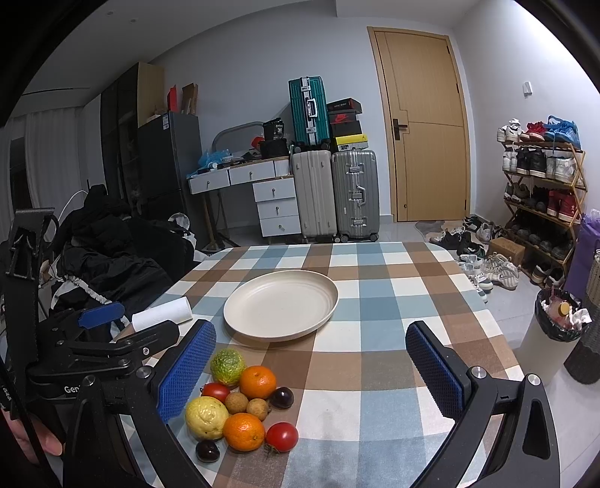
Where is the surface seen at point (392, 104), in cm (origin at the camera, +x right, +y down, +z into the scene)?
(92.5, -177.1, 206.9)

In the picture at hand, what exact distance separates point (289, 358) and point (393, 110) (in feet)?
8.981

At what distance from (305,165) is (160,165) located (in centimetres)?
150.2

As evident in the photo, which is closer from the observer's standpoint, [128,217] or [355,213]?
[128,217]

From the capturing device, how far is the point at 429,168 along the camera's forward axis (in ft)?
7.312

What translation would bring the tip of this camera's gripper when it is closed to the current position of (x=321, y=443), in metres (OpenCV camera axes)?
(0.010, 0.156, 0.055)

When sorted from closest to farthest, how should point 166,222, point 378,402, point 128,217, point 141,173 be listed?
point 378,402 < point 128,217 < point 166,222 < point 141,173

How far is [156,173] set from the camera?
1.877 m

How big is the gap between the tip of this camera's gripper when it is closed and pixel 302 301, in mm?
306

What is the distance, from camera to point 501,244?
1.229 metres

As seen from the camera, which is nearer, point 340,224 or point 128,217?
point 128,217

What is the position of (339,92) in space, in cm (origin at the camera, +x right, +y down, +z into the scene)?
(32.4, -188.3, 209.2)

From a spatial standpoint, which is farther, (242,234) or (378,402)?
(242,234)

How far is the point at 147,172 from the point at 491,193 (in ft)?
12.195

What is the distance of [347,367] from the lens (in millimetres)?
281

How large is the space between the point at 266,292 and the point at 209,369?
0.209m

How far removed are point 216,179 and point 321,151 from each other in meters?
1.013

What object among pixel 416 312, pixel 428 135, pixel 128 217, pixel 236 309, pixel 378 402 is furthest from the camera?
pixel 428 135

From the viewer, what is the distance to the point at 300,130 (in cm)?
194.7

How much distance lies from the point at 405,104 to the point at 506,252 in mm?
1968

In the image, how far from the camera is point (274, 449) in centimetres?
16.6

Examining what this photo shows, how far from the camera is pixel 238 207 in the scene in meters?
2.480

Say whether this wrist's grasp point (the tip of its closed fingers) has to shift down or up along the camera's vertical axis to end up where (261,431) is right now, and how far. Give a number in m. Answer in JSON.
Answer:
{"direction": "down", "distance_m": 0.138}

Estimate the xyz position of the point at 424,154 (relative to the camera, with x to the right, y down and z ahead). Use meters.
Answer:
(1.292, -1.189, 2.192)

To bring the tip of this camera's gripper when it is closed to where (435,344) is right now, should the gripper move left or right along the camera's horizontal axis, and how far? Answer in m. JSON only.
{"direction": "right", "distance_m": 0.051}

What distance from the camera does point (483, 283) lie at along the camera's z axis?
108.5 cm

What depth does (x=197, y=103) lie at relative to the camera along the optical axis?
2146mm
